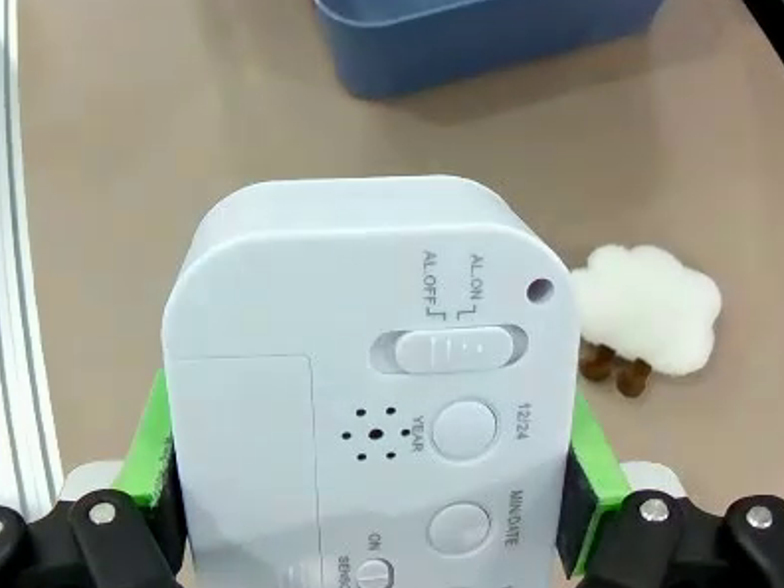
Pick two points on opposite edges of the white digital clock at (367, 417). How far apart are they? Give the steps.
Real size ≈ 6.4 cm
Edge pixels: (168, 416), (572, 419)
Apparent size = sqrt((572 - 168)^2 + (419 - 416)^2) = 404 px
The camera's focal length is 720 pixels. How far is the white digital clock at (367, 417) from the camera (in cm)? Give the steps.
Depth = focal length * real size / apparent size = 720 * 6.4 / 404 = 11.4 cm
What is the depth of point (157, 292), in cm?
45.7
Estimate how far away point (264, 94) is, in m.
0.511
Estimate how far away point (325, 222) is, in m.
0.106
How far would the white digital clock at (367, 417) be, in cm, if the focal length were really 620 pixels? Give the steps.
Depth = focal length * real size / apparent size = 620 * 6.4 / 404 = 9.8 cm
